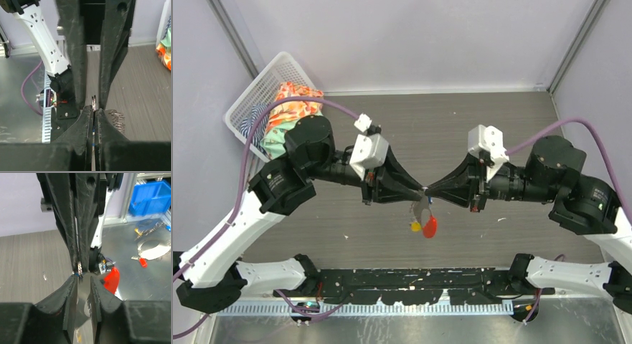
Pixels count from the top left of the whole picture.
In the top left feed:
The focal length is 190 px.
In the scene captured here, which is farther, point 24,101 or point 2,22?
point 2,22

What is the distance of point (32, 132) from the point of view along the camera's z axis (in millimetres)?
609

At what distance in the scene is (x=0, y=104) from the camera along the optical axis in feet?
2.26

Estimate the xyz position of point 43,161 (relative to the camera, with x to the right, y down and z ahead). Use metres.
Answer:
(-0.007, 0.013, 0.033)

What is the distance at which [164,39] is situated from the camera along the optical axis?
28.43 inches

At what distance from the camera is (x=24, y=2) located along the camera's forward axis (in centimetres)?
44.8

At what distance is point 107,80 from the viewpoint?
14.7 cm

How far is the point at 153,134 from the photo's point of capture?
569mm

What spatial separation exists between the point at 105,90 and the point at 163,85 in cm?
59.7

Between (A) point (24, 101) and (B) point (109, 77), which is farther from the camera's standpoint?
(A) point (24, 101)

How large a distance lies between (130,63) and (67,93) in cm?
29.9

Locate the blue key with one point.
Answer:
[93, 133]

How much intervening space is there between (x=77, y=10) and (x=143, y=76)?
0.62 metres

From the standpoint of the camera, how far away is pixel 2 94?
2.351 ft

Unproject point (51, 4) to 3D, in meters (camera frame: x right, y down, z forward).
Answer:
(-0.132, -0.315, 0.734)

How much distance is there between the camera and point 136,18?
2.660ft

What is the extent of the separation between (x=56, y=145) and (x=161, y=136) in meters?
0.60

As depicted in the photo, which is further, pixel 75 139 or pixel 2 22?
pixel 2 22
